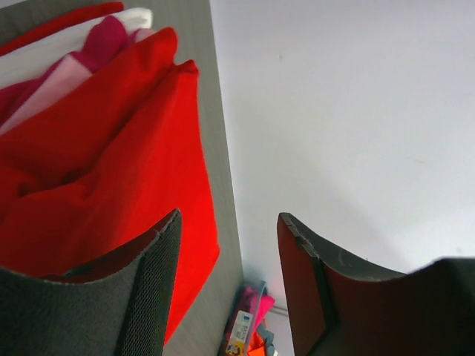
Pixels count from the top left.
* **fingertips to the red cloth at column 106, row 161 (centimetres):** 6.8
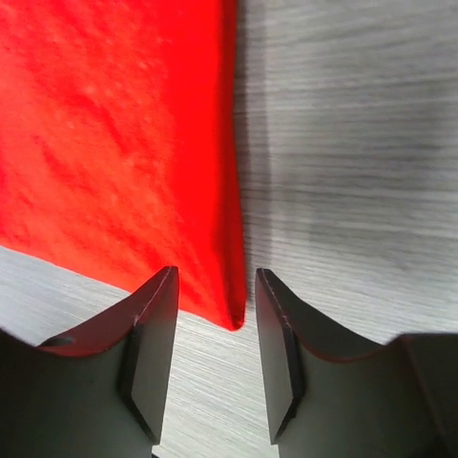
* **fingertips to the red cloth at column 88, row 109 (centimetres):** 10.1
